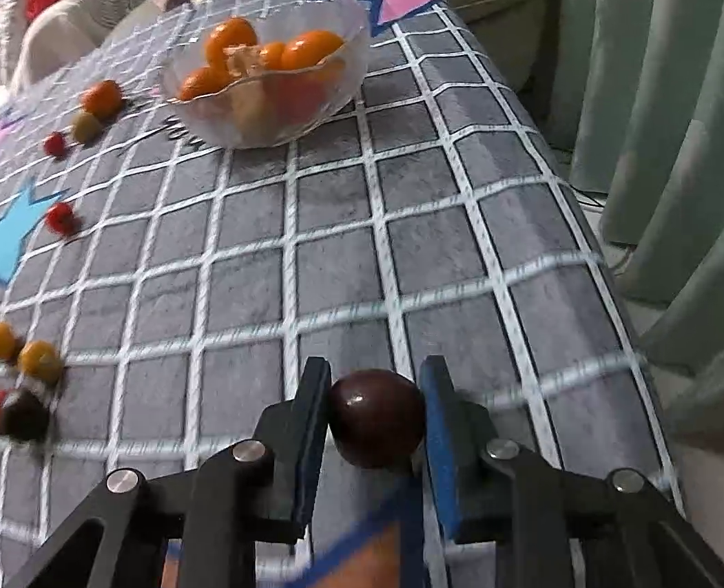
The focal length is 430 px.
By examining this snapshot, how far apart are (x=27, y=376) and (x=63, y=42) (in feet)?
3.070

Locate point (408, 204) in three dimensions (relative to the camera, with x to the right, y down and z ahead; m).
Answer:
(0.020, -0.038, 0.179)

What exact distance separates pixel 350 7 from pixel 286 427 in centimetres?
22.9

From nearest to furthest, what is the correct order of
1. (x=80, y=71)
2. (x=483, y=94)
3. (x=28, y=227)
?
(x=483, y=94), (x=28, y=227), (x=80, y=71)

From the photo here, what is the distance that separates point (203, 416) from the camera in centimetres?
14.3

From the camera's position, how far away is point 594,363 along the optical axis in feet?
0.401

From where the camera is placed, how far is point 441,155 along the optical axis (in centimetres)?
19.0

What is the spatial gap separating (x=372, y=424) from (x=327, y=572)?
0.177 feet

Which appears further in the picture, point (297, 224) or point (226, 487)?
point (297, 224)

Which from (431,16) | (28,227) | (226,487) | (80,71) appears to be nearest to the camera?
(226,487)

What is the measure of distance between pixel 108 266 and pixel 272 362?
0.382 ft

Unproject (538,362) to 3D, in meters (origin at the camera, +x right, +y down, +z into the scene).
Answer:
(0.057, 0.023, 0.129)

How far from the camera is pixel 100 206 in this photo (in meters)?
0.224

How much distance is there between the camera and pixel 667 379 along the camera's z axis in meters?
0.584

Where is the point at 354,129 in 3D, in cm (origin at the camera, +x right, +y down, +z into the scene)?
(-0.4, -8.8, 21.6)

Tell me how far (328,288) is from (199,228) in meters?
0.079

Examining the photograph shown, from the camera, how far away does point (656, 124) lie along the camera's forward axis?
1.600 ft

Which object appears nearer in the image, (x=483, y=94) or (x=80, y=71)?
(x=483, y=94)

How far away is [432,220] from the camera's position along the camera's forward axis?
171 mm

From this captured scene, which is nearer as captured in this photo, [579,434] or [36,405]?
[579,434]

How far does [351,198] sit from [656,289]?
665 millimetres

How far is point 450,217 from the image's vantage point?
0.556 ft

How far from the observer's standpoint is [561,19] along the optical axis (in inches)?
25.05
